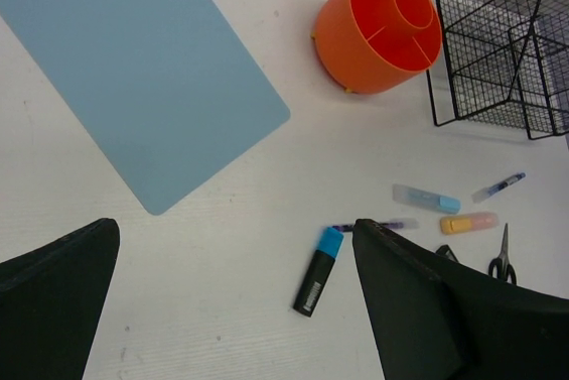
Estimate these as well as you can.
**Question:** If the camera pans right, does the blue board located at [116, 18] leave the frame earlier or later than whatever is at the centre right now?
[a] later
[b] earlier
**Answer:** [b] earlier

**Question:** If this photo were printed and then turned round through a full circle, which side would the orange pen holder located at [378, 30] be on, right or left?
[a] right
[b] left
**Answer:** [a] right

